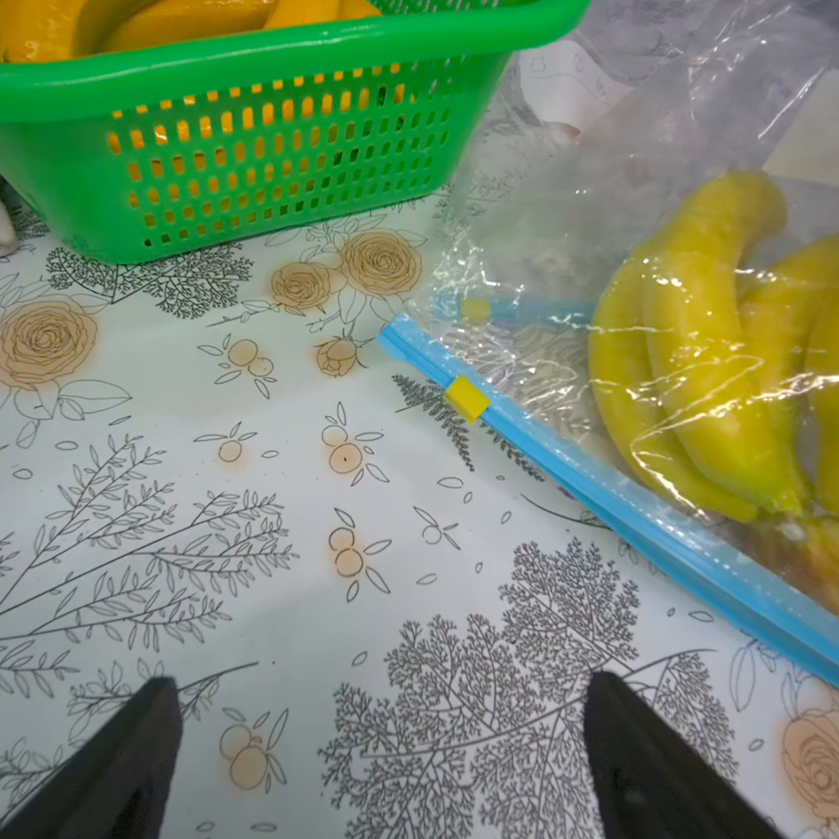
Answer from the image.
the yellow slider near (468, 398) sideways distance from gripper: Right by 1.4 inches
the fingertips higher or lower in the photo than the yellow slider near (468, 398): Lower
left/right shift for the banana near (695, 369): Right by 4.3 inches
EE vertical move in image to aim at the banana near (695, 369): Up
